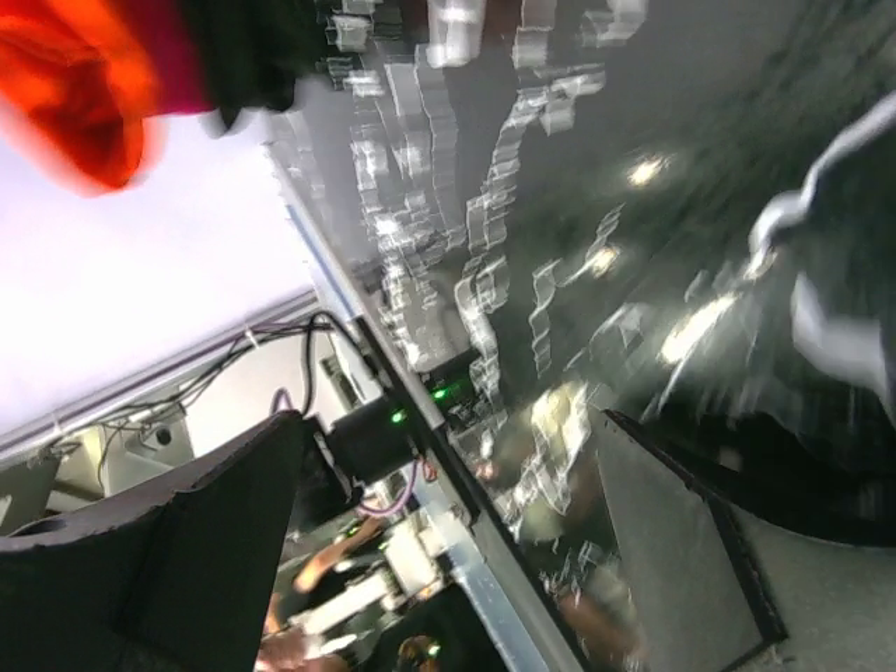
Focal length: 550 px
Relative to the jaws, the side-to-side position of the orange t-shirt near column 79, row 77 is 133mm left.
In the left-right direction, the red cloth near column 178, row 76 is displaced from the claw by 107mm left.
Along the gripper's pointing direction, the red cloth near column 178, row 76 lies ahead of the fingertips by 139mm.
